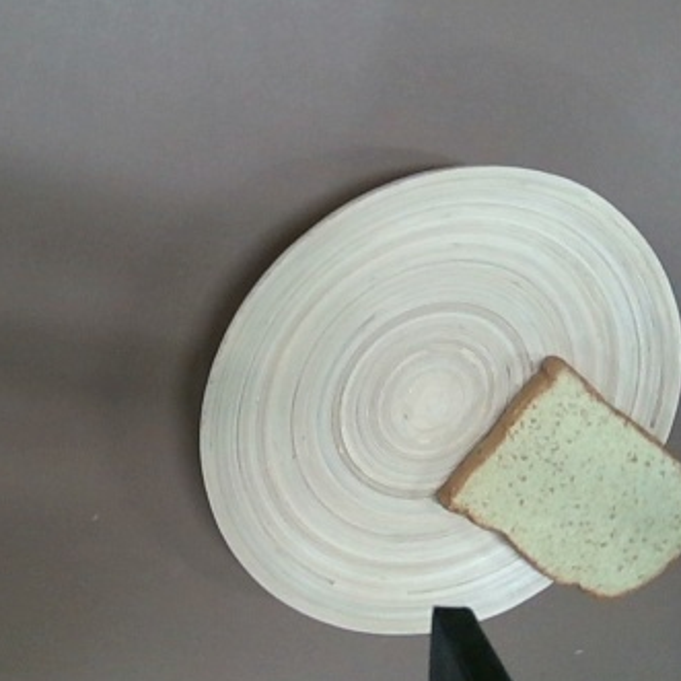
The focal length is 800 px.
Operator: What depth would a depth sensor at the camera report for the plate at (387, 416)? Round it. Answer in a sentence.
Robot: The z-distance from the camera to the plate at (387, 416) is 49 centimeters.
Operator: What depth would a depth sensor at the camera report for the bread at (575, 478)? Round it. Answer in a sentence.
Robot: The z-distance from the camera to the bread at (575, 478) is 49 centimeters.
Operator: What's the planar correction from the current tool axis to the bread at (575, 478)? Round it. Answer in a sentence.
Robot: To line the gripper up with the bread at (575, 478) in its own frame, it should move 21 centimeters to the right and 6 centimeters down.
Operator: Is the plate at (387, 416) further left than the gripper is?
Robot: No
